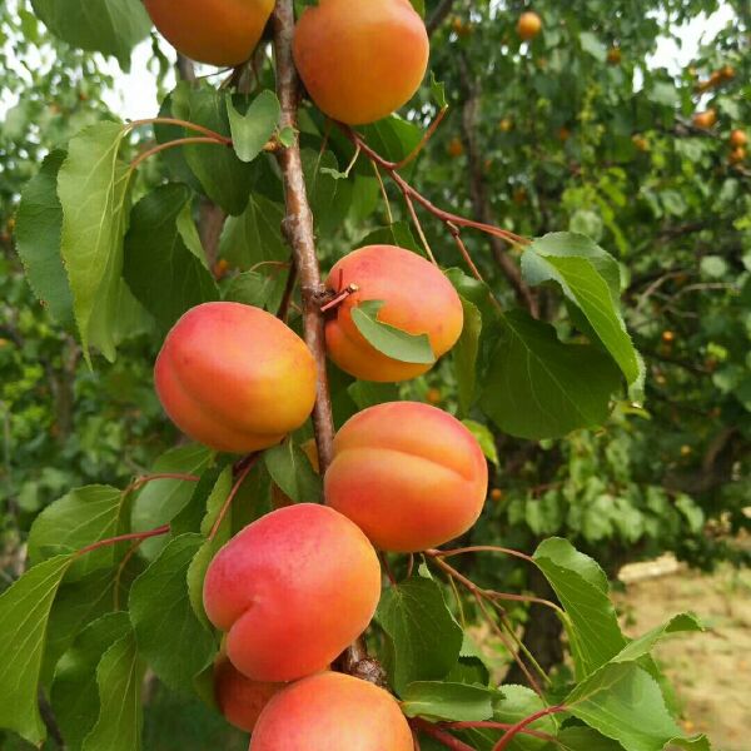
The camera is separated from the apricot near <292, 591> by 31.3 cm.
In the real world, the longest dimension of the green leaf near <95, 229> is about 7.4 cm.
Seen from the camera, the green leaf near <95, 229> lies at a depth of 38.3 cm.
Edge to edge, the apricot near <292, 591> spans 4.8 cm.
